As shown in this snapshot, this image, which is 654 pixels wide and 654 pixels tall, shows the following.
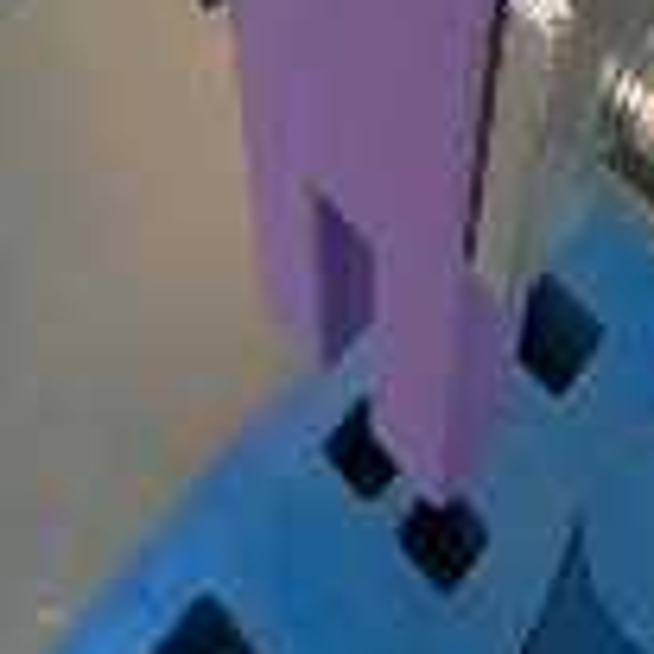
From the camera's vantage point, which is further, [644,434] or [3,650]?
[3,650]

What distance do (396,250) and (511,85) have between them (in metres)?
0.043

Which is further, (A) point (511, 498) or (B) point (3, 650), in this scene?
(B) point (3, 650)

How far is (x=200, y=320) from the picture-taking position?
0.406 meters

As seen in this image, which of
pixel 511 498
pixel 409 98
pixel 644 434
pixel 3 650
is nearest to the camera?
pixel 409 98

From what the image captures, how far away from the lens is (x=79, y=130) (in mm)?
446

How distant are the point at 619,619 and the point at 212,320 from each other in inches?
9.22

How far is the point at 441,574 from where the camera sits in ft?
1.168

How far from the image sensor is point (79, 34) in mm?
468

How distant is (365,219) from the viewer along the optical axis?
0.155 metres

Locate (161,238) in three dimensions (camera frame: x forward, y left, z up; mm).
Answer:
(423, 70, 29)

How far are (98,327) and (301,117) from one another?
26.9 centimetres

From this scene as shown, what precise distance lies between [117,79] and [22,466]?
0.148m

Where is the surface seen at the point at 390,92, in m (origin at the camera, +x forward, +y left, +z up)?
(0.132, -0.009, 0.024)

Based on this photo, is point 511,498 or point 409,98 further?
point 511,498

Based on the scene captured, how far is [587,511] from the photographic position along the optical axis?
211 mm

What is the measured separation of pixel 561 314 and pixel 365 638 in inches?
4.69

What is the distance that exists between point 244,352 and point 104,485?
0.220 ft

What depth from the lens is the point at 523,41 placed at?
0.349ft

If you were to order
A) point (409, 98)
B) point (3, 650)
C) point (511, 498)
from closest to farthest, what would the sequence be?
point (409, 98) < point (511, 498) < point (3, 650)

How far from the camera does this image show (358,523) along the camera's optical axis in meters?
0.318

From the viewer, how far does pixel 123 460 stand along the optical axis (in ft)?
1.259

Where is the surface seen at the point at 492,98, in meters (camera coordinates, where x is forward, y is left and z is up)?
(0.118, -0.020, 0.021)
